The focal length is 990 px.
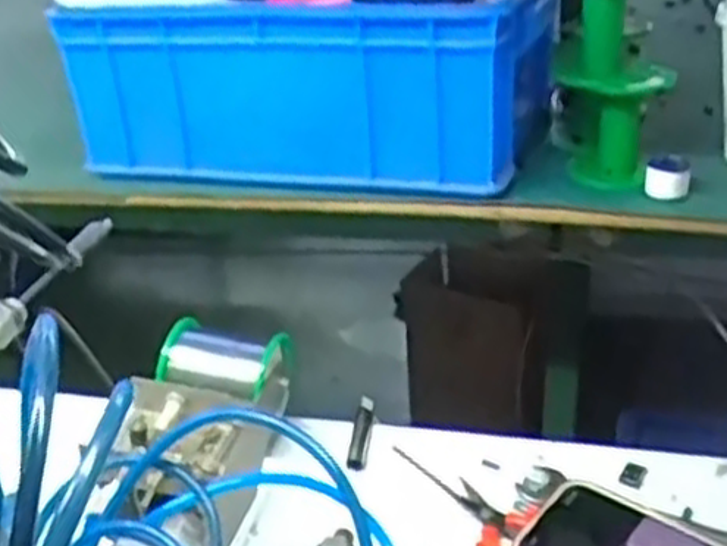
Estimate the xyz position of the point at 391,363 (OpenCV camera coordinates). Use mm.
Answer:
(52, 167, 1841)

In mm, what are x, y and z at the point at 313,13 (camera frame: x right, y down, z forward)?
(-32, -165, 630)

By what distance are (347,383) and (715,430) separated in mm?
716

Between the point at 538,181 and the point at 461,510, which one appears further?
the point at 538,181

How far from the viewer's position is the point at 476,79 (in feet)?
2.035

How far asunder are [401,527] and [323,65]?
30.0cm

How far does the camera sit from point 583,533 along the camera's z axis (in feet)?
1.821

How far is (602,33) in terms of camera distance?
0.661 metres

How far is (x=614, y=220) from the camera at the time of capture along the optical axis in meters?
0.638

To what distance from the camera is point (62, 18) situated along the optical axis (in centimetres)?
68.9

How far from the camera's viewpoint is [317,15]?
0.628 m

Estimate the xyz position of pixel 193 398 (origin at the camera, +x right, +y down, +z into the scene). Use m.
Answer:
(-0.098, 0.072, 0.572)

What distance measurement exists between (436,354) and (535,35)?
1.209 meters

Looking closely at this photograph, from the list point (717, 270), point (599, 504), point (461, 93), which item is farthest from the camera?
point (717, 270)

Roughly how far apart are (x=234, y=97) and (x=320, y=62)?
3.05 inches

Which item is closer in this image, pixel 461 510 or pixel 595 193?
pixel 461 510

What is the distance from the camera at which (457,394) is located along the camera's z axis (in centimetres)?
195.3

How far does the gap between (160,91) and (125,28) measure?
1.99 inches

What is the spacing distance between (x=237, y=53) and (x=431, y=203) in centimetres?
16.8

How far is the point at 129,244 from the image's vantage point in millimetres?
2364

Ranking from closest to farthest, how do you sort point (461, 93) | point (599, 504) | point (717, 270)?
point (599, 504) < point (461, 93) < point (717, 270)

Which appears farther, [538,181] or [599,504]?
[538,181]

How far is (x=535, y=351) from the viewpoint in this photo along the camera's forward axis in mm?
1299
